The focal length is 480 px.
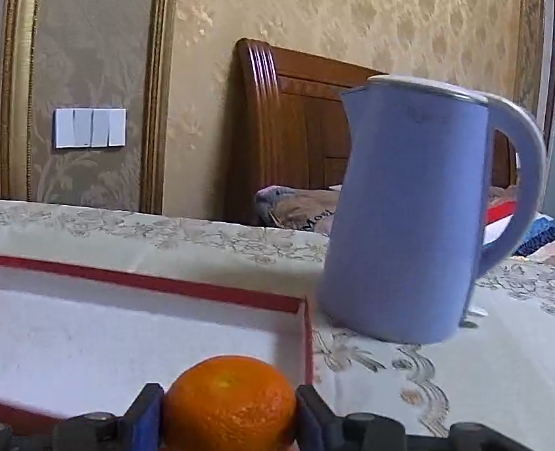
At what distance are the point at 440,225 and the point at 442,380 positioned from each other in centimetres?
13.5

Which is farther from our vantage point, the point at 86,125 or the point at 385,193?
the point at 86,125

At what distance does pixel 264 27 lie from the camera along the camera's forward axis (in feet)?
4.550

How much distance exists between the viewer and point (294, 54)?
1426 millimetres

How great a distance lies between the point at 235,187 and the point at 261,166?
0.396 feet

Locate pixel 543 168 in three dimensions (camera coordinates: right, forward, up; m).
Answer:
(0.260, 0.426, 0.060)

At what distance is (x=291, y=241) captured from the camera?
68.3 cm

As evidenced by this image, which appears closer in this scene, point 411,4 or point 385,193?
point 385,193

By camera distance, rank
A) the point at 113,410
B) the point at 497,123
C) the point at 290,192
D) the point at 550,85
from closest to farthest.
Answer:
the point at 113,410 < the point at 497,123 < the point at 290,192 < the point at 550,85

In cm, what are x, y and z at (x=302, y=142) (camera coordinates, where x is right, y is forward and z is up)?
(7.4, 143.1, 24.5)

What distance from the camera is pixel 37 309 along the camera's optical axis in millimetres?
394

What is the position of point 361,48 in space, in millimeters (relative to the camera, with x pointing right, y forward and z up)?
(313, 1682, 640)

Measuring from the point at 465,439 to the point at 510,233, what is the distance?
42.2cm

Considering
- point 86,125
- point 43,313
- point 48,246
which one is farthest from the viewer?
point 86,125

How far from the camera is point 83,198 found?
1.108 meters

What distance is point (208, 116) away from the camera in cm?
132.9

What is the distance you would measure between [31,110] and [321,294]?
82.3 cm

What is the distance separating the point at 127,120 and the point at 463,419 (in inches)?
40.62

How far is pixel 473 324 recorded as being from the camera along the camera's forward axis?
0.487 meters

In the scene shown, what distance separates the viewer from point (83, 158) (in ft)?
3.546

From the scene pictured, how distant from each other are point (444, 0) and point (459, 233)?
1.946 meters

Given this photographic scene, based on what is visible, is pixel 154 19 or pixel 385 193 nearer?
pixel 385 193

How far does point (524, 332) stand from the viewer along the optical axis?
0.483 metres
